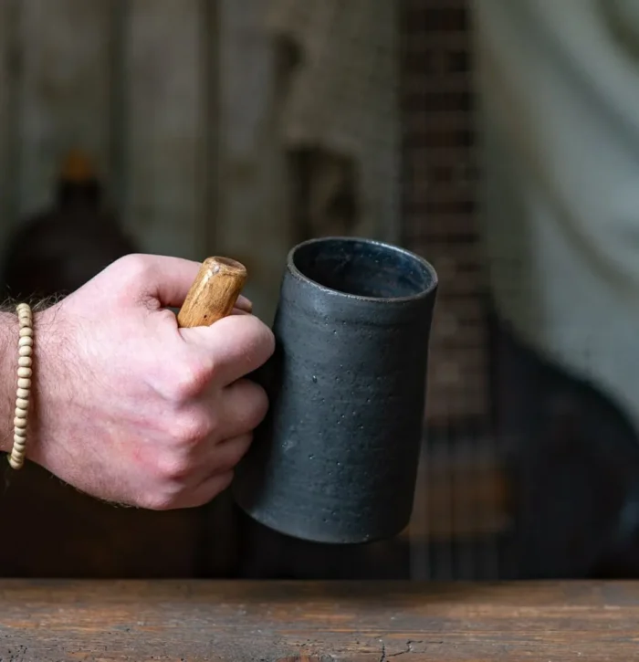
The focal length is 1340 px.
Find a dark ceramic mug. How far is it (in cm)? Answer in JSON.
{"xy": [341, 394], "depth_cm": 57.3}
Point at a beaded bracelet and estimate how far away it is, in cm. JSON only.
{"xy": [22, 385], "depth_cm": 58.4}
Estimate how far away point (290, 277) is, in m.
0.58
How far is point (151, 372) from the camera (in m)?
0.58
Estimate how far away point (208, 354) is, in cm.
57.3
